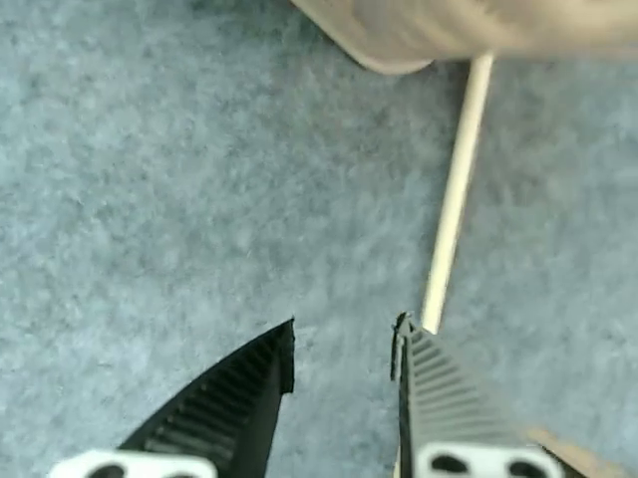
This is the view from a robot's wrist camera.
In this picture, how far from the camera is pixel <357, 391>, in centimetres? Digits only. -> 16.8
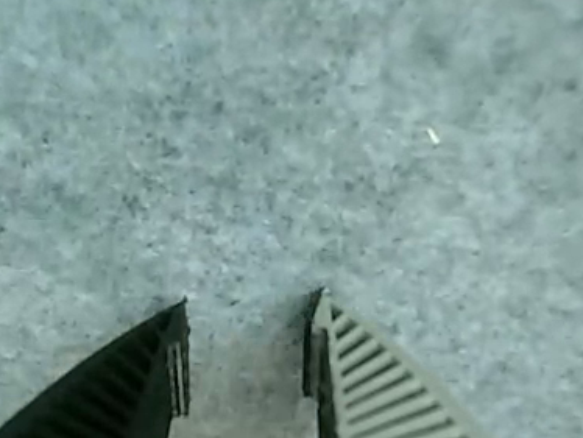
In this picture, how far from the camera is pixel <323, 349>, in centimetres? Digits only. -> 11.1
